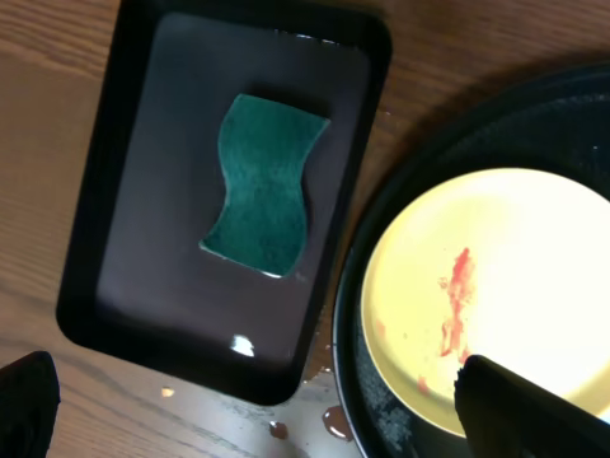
- To centre the yellow plate at column 512, row 277 in the photo, should the yellow plate at column 512, row 277 be slid right or left, as seen from the camera?
- Left.
- Rotate the picture 90 degrees clockwise: which edge, top or bottom, is the yellow plate at column 512, row 277 now closer to?
- Bottom.
